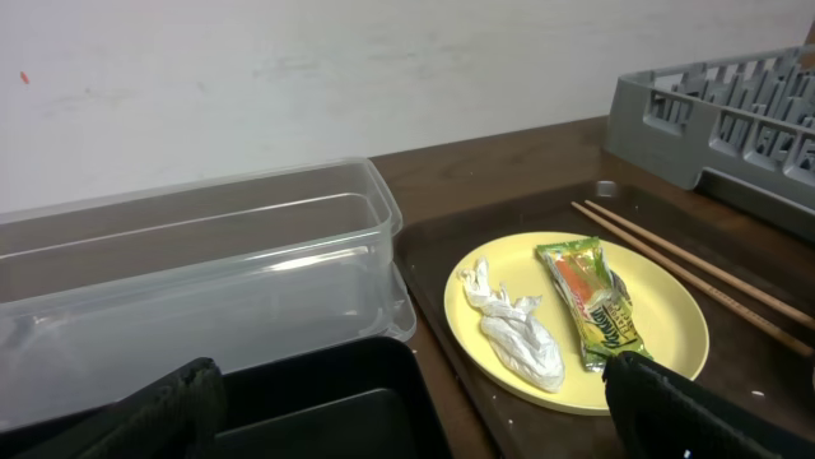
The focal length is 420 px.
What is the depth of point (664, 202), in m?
0.439
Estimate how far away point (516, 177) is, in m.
0.542
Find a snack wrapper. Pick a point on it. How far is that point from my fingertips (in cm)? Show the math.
Where the fingertips would meet: at (406, 376), depth ≈ 9.5 cm
Snack wrapper: at (590, 286), depth ≈ 34.2 cm
Forward = object depth - fingertip depth = 34.2 - 9.5 = 24.7 cm
Right of the fingertips ≈ 15.0 cm
Down from the fingertips ≈ 1.3 cm
Straight-line distance = √(forward² + right² + down²) = √(24.7² + 15.0² + 1.3²) = 28.9 cm
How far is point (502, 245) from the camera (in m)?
0.380
